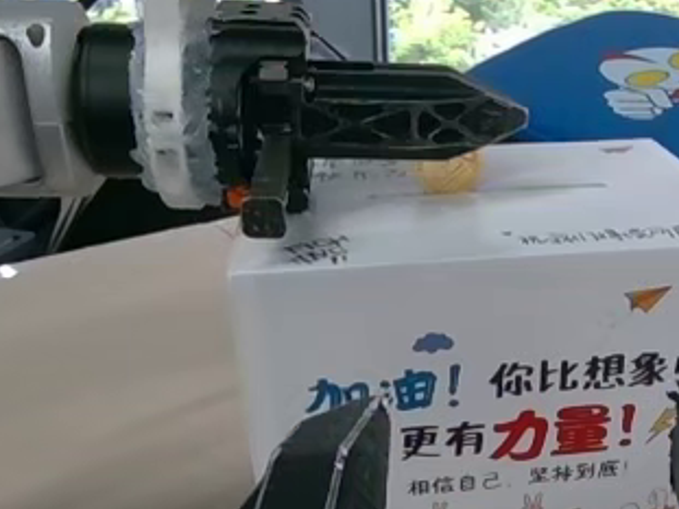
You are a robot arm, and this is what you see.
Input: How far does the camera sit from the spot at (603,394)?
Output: About 254 mm
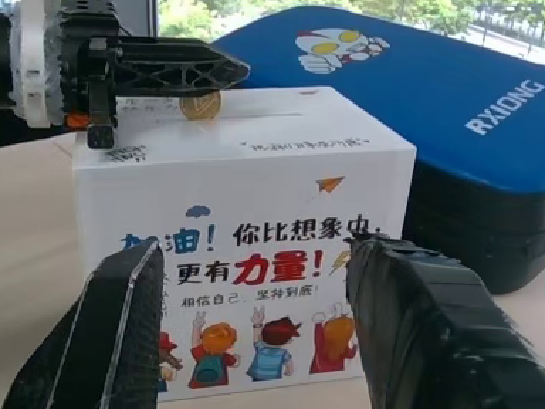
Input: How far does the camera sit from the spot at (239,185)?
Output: About 255 mm
